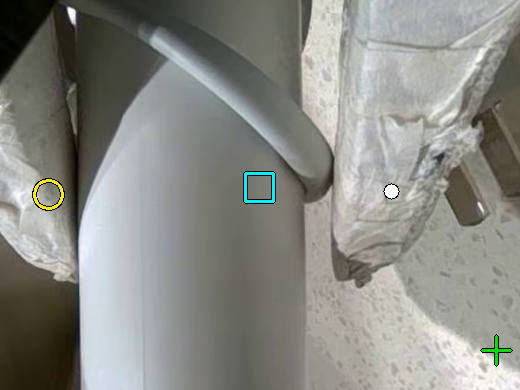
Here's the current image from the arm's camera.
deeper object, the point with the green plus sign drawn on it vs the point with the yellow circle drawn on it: point with the green plus sign drawn on it
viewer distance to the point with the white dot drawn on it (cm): 10.8
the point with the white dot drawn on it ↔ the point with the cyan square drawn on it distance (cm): 1.9
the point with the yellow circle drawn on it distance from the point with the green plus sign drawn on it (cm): 15.8
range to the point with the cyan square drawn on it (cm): 11.2
